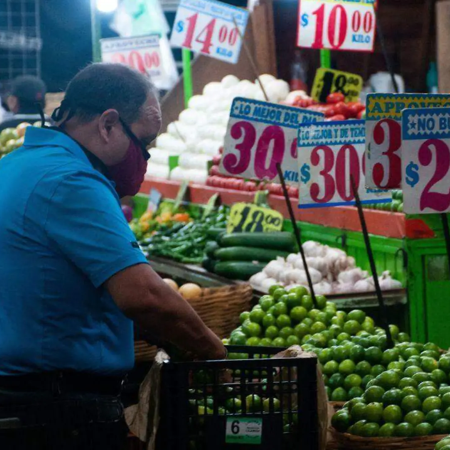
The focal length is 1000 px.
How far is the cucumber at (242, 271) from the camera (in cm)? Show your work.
Edge pixels: (213, 269), (261, 270)
Real size ≈ 32.7 cm
Apparent size = √((261 - 213)² + (270 - 269)²) = 48 px
Depth = focal length × real size / apparent size = 1000 × 32.7 / 48 = 681.3 cm
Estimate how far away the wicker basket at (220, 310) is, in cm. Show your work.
Edge pixels: (203, 321), (249, 284)
Real size ≈ 32.1 cm
Apparent size = √((249 - 203)² + (321 - 284)²) = 59 px
Depth = focal length × real size / apparent size = 1000 × 32.1 / 59 = 544.1 cm
